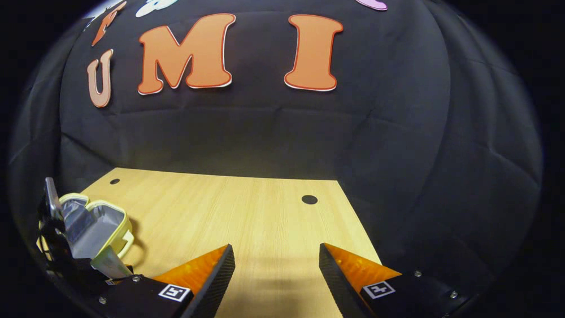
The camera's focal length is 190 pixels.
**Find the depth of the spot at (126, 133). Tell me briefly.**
The spot at (126, 133) lies at roughly 0.541 m from the camera.

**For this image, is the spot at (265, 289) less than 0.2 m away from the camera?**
no

